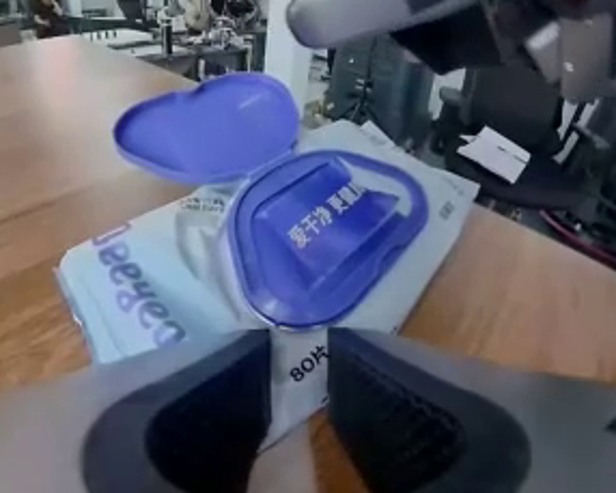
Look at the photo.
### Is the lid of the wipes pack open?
Yes, it is open.

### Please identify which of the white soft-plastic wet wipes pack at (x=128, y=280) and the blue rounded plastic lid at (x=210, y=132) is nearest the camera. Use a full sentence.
For the white soft-plastic wet wipes pack at (x=128, y=280) versus the blue rounded plastic lid at (x=210, y=132), closer to the camera is the white soft-plastic wet wipes pack.

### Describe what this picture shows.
A gripper is over a pale pack of wet wipes with its blue lid open, lying on a wooden table in a cluttered workspace.

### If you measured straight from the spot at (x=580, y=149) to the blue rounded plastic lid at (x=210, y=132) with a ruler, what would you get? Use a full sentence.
The distance from the spot at (x=580, y=149) to the blue rounded plastic lid at (x=210, y=132) is 1.45 m.

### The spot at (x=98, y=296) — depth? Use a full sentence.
The camera sees the spot at (x=98, y=296) at a depth of 0.12 m.

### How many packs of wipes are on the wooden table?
There is one pack of wipes on the table.

